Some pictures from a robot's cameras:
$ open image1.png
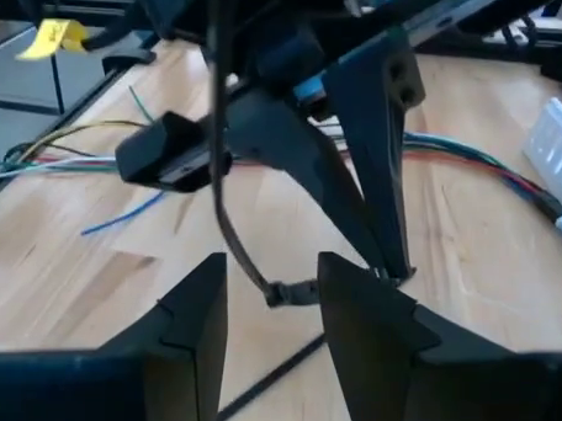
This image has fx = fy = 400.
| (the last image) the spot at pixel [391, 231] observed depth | 14.2 centimetres. |
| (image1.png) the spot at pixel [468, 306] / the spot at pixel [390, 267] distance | 11.3 centimetres. |
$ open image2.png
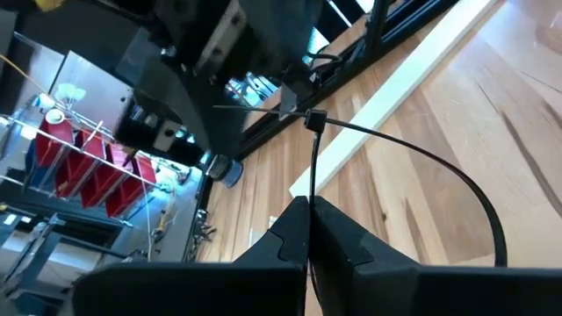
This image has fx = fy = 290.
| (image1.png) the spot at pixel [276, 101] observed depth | 14.3 centimetres. |
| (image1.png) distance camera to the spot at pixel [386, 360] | 7.1 centimetres. |
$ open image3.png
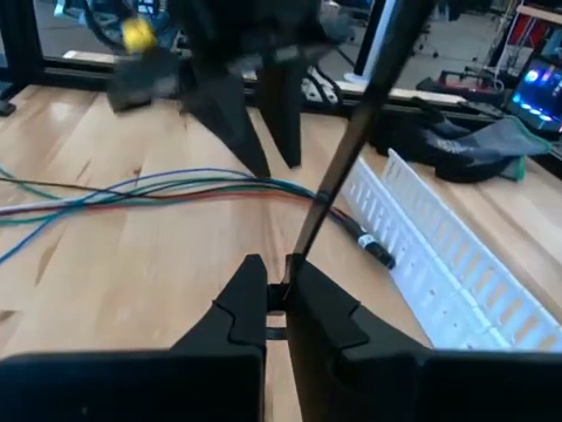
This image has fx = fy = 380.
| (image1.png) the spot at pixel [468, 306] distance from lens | 23.3 centimetres. |
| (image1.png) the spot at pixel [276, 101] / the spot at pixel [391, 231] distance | 6.1 centimetres. |
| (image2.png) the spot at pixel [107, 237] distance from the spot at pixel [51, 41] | 239.9 centimetres. |
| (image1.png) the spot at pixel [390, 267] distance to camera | 14.8 centimetres. |
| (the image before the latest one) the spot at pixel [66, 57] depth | 304.5 centimetres. |
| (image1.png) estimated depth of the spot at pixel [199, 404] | 6.6 centimetres. |
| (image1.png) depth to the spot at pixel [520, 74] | 48.5 centimetres. |
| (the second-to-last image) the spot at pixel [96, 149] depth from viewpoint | 339.9 centimetres. |
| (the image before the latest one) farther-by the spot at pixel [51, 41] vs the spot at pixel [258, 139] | 234.6 centimetres. |
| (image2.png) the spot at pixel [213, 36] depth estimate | 17.1 centimetres. |
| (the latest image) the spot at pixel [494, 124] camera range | 56.4 centimetres. |
